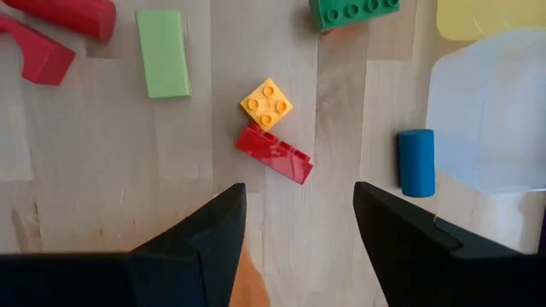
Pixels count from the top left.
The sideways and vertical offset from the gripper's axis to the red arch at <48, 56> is 0.161 meters left and 0.052 meters up.
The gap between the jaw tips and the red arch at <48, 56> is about 0.196 meters.
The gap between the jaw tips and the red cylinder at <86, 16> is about 0.192 meters.
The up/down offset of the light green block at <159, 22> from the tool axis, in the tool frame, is 0.074 meters up.
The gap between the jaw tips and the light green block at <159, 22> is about 0.168 meters.
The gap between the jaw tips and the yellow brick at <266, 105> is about 0.132 meters.
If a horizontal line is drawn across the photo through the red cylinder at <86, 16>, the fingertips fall below it.
